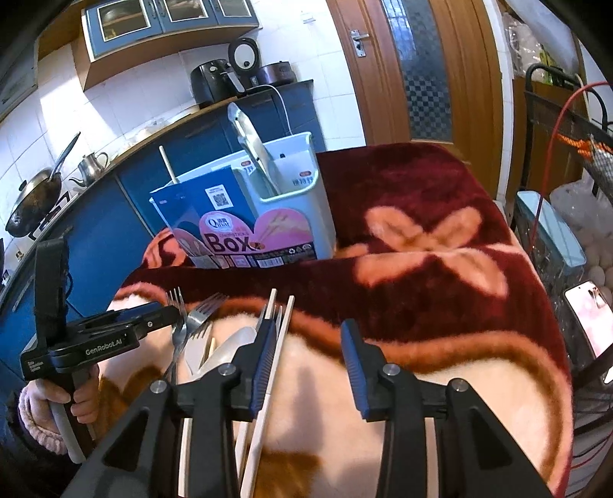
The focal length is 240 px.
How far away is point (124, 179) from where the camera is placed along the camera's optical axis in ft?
1.76

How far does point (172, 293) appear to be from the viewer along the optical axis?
0.26 meters

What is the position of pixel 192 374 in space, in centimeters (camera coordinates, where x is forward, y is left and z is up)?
(17.0, 9.8, -9.4)

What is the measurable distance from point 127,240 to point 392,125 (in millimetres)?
1416

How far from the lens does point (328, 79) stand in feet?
3.61

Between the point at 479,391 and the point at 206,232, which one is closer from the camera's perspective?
the point at 479,391

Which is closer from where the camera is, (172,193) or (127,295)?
(172,193)

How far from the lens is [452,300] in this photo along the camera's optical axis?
157mm

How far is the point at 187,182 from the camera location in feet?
0.60

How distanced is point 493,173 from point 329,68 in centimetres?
115.7

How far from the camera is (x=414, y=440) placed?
0.05 meters

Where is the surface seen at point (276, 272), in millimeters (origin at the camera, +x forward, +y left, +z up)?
(236, 31, -7)

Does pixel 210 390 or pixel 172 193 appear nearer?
pixel 210 390

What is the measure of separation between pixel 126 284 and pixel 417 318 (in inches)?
17.04

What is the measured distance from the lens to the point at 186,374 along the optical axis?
0.573ft

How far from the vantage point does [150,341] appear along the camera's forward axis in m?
0.21

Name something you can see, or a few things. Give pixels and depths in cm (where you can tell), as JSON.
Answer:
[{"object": "lit phone", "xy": [585, 318]}, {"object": "forks", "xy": [199, 313], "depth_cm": 20.7}, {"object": "metal utensil", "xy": [249, 141], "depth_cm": 21.4}, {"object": "blue utensil box", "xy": [237, 215], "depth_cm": 20.3}, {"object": "wok", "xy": [34, 199]}]

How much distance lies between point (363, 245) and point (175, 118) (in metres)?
1.10
